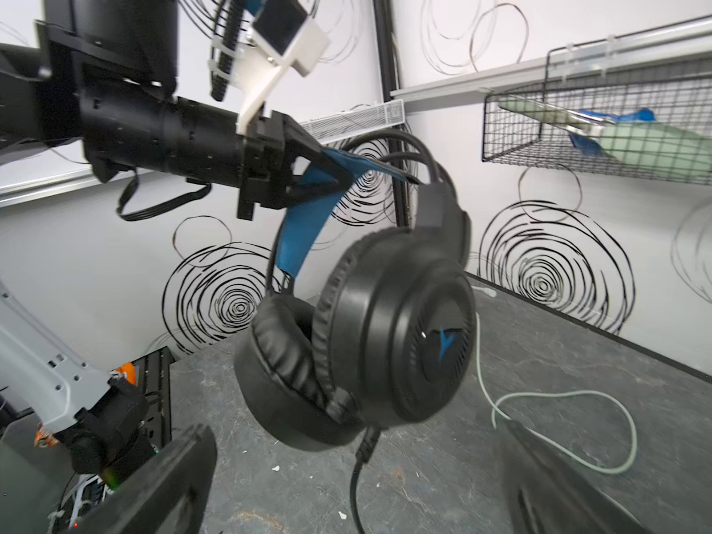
the black headset at (397,333) lateral displacement (centimetres; positive means right)	+2.1
range to the black headset at (397,333) (centimetres)	13.0
